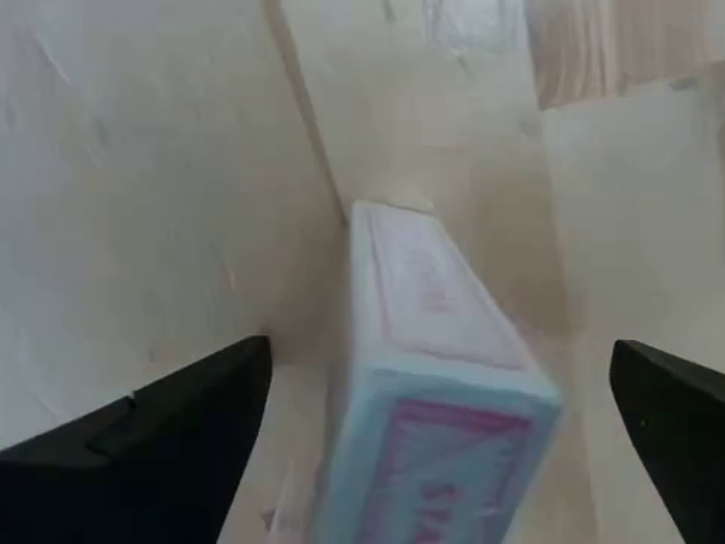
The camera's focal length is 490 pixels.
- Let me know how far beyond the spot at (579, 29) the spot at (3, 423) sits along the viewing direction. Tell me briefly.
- by 2.6 cm
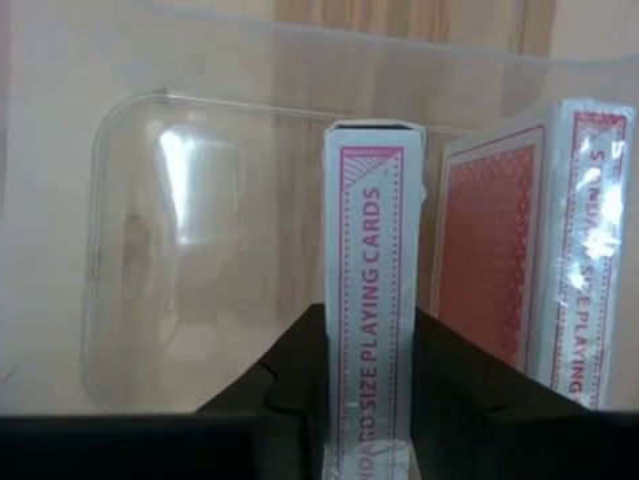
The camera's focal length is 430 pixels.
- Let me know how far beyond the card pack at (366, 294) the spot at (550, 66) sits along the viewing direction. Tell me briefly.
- by 8.4 cm
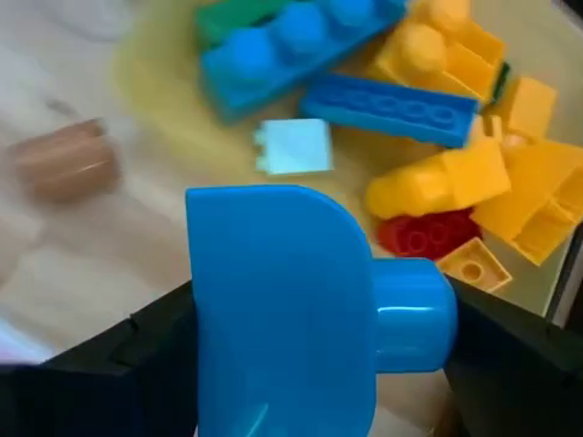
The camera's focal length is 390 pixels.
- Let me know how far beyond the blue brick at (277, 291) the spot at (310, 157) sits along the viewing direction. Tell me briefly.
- by 15.7 cm
